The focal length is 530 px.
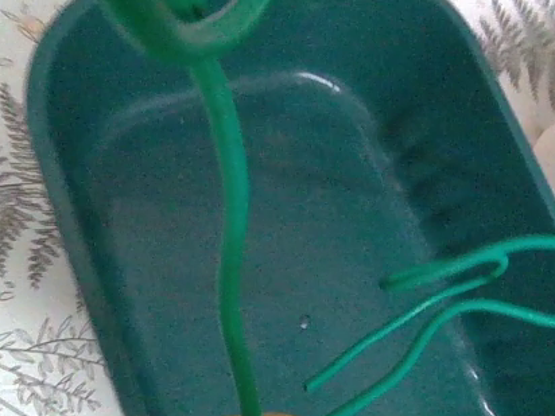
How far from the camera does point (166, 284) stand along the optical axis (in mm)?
199

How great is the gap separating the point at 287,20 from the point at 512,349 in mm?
161

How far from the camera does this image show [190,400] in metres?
0.189

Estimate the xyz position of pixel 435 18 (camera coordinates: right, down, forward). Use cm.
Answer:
(6.0, -7.2, 20.9)

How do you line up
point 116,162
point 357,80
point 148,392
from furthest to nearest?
1. point 357,80
2. point 116,162
3. point 148,392

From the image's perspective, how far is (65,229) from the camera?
0.134 metres

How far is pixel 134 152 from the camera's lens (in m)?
0.210

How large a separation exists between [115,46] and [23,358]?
113 mm

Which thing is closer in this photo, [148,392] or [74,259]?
[74,259]

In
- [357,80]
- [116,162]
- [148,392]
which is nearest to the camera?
[148,392]

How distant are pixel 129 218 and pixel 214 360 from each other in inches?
2.51

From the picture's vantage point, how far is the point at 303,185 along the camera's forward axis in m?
0.233

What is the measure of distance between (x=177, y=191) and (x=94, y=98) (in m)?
0.047

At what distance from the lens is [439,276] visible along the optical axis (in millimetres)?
233

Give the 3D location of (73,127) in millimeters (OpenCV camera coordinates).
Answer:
(-70, -28, 180)

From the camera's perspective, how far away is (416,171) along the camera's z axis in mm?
239

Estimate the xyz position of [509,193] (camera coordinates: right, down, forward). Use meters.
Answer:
(0.087, -0.005, 0.204)

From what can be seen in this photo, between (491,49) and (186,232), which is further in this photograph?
(491,49)

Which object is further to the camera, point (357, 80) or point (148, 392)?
point (357, 80)

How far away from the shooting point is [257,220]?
22.1 centimetres

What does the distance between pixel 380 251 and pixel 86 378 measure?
0.438 feet

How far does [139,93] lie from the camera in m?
0.210

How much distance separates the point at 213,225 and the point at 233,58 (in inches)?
2.77
